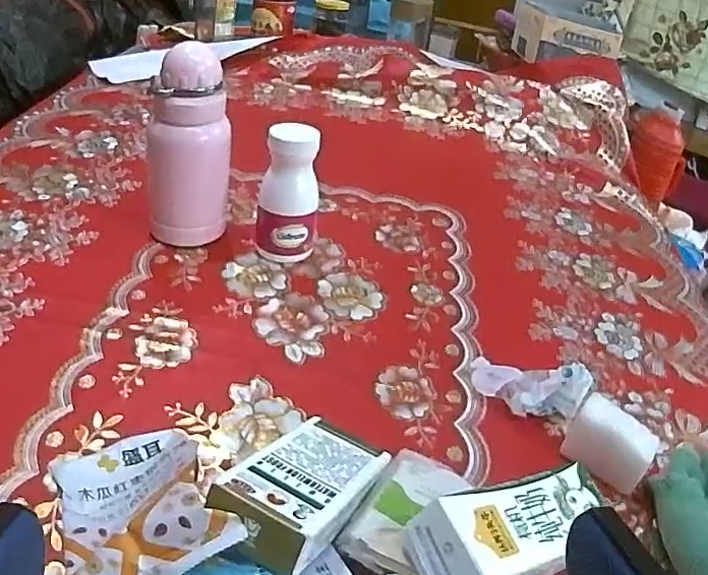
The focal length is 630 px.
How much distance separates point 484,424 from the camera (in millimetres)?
396

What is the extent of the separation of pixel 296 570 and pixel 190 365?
187 millimetres

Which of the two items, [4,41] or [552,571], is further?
[4,41]

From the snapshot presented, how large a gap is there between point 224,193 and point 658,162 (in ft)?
3.644

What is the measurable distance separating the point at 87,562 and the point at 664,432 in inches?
15.46

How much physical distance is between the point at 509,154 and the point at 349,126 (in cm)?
21.3

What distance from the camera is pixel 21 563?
91mm

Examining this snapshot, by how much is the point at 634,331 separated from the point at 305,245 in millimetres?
295

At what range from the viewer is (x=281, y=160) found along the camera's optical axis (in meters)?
0.469

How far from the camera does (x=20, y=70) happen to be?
845 mm

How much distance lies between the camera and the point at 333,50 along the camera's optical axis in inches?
36.81

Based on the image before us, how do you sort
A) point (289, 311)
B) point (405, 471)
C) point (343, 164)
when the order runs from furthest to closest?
1. point (343, 164)
2. point (289, 311)
3. point (405, 471)

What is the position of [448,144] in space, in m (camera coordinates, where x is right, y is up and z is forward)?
(0.123, 0.186, 0.796)

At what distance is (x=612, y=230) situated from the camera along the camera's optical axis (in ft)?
2.235

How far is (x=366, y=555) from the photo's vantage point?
0.279 m

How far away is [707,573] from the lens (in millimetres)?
282

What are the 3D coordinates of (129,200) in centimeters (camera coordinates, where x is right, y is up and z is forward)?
(-21.1, 8.5, 56.6)

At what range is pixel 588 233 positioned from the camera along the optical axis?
0.661 m

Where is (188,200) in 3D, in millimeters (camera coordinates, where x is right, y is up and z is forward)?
(-131, 71, 486)

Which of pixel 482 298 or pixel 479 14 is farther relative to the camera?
pixel 479 14

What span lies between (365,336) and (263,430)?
11.8 cm

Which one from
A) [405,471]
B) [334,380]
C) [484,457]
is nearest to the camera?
[405,471]

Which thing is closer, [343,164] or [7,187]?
[7,187]
